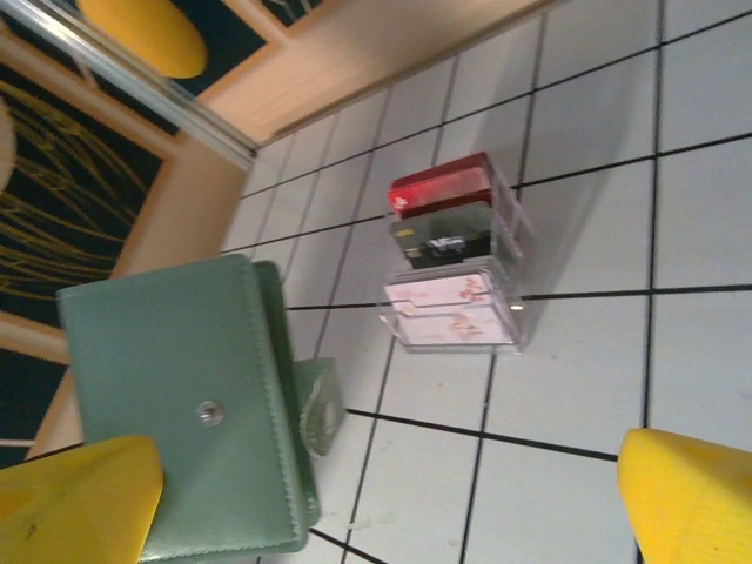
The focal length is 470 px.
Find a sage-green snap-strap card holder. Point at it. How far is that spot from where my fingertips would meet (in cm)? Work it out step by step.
Where the fingertips would meet: at (385, 458), depth ≈ 9.3 cm
Sage-green snap-strap card holder: at (181, 355), depth ≈ 15.8 cm
Ahead = object depth - fingertip depth = 15.8 - 9.3 = 6.5 cm
Right of the fingertips ≈ -6.8 cm
Down from the fingertips ≈ -1.1 cm
Total distance = √(ahead² + right² + down²) = √(6.5² + (-6.8)² + (-1.1)²) = 9.5 cm
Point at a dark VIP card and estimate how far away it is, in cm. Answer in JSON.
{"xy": [450, 235], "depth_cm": 33.8}
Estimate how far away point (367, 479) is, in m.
0.36
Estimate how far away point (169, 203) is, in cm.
76.4
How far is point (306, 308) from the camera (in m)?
0.52
